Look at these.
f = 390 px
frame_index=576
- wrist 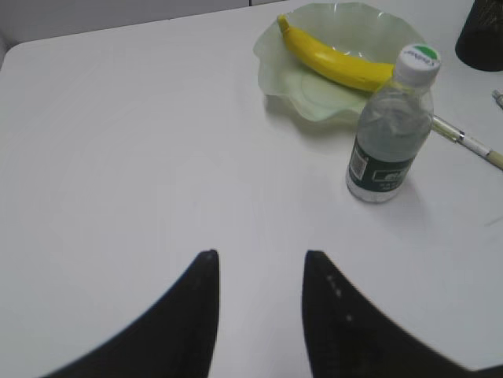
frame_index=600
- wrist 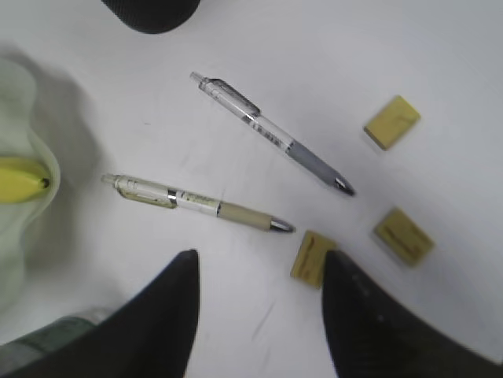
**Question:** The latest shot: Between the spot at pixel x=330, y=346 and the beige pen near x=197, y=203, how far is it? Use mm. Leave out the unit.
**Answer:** 183

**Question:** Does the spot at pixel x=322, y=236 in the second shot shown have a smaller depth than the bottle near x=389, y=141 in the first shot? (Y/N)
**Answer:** Y

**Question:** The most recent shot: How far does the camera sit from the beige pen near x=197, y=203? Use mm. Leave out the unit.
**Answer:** 280

